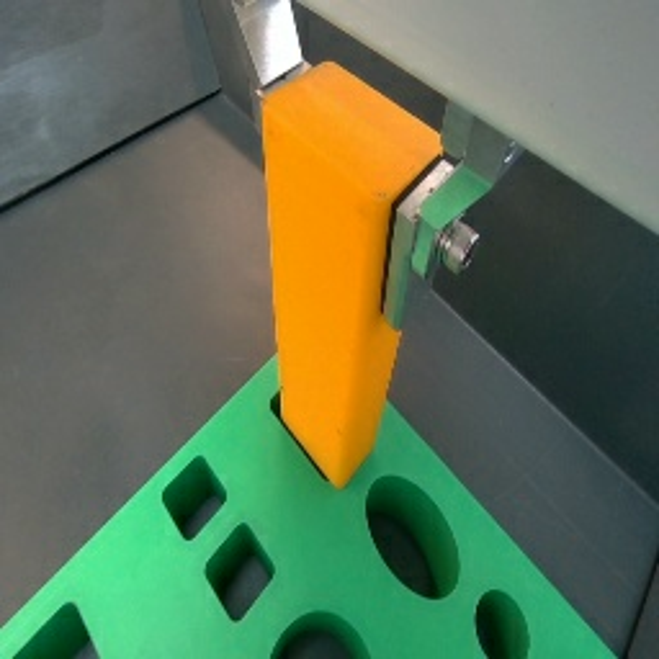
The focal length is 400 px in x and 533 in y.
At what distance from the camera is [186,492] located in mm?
237

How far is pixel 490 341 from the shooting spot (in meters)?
0.335

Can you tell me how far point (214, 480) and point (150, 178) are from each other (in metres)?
0.274

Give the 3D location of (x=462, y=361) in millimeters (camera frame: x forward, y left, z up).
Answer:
(327, -114, -20)

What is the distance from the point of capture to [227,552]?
217 millimetres

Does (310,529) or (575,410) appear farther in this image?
(575,410)

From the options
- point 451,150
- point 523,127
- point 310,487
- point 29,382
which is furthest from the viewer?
point 29,382

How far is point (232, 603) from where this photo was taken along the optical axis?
0.775 ft

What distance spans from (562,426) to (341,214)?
10.82 inches

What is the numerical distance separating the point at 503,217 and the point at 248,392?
0.208 m

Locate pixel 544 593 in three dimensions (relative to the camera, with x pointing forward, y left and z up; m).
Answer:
(0.205, -0.114, -0.102)

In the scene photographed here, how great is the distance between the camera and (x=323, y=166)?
0.110 meters

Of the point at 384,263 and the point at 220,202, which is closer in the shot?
the point at 384,263

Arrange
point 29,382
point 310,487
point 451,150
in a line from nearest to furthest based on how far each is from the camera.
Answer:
point 451,150
point 310,487
point 29,382

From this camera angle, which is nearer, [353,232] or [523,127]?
[523,127]

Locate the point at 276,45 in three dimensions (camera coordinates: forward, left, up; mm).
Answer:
(124, 14, 66)

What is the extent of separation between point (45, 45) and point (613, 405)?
546 millimetres

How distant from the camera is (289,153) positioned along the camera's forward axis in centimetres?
11.8

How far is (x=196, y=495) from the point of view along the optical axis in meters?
0.247

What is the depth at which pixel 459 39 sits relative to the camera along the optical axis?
2.87 inches

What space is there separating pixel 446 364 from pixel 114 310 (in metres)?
0.274

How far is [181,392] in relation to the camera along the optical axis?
0.299 meters

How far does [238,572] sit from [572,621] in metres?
0.182
